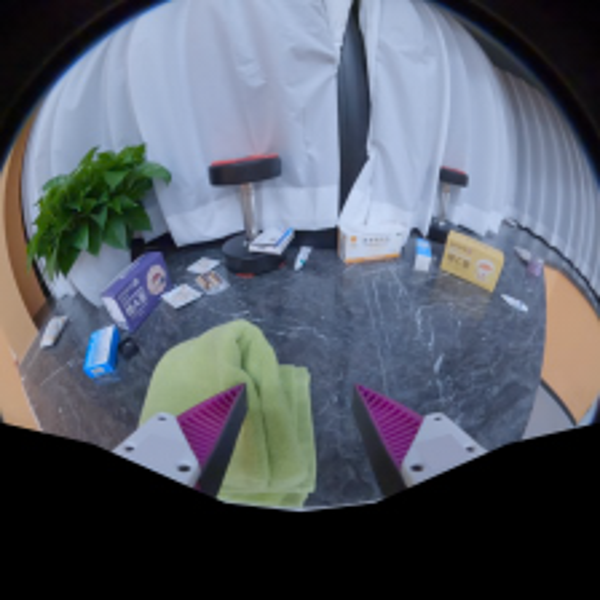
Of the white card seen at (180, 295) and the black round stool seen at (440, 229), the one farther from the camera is the black round stool.
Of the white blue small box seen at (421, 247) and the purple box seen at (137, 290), the purple box is taller.
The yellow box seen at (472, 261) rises 93 millimetres from the tabletop.
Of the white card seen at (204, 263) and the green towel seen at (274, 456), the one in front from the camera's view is the green towel.
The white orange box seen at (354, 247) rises 67 millimetres from the tabletop.
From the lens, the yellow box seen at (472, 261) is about 466 millimetres away.
